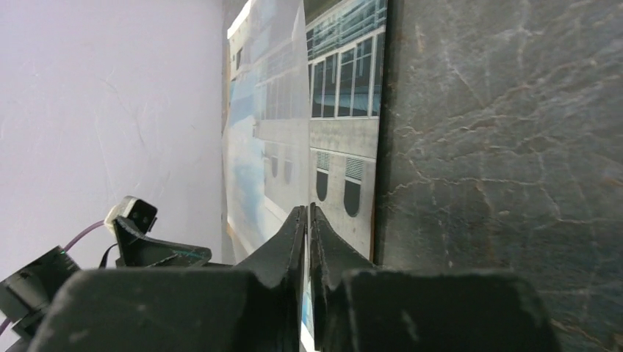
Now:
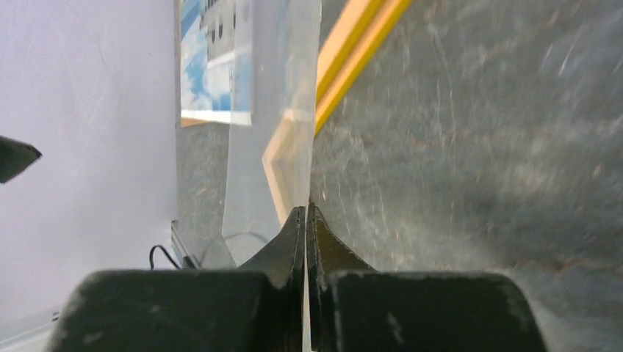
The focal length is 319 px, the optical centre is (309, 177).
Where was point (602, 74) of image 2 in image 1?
out of view
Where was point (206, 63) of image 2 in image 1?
[263, 194]
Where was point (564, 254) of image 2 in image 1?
out of view
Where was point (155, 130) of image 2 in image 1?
[198, 216]
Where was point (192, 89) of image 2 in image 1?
[242, 207]
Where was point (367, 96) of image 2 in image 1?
out of view
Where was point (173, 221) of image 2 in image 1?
hidden
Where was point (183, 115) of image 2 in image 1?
[229, 222]
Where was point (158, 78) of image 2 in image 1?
[203, 155]
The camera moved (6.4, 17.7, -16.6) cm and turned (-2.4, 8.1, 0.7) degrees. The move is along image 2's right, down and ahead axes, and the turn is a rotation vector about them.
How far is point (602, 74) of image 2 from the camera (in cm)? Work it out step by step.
Same point in image 1: out of view, so can't triangulate
Depth ≈ 10.0 cm
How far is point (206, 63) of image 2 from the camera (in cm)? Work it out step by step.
Same point in image 1: (263, 194)
Lens distortion: small
Corrected for the turn = (263, 194) rotated by (2.4, -8.1, -0.7) degrees = (216, 182)
Parallax in y = 182 − 63 = 119 px
Pixels from centre = 182 − 177 = 5 px
Depth = (focal length × move down − pixels from centre × move ahead) / parallax = (319 × 17.7 − 5 × (-16.6)) / 119 = (5646.3 − (-83)) / 119 = 5729.3 / 119 = 48.1 cm
